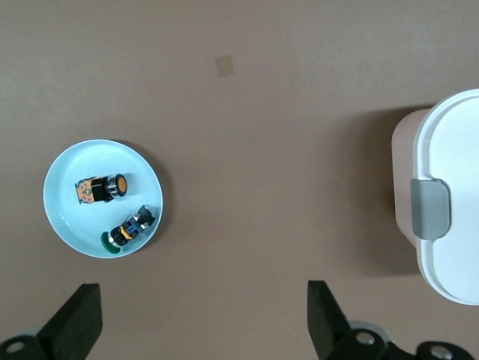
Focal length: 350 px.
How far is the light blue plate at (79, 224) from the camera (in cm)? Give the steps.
Real size ≈ 18.6 cm
Edge pixels: (43, 198), (162, 198)
Apparent size = 162 - 43 = 119 px
Depth = focal length · real size / apparent size = 350 · 18.6 / 119 = 54.7 cm
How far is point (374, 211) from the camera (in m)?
0.524
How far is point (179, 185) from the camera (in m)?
0.538
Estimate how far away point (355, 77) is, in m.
0.499
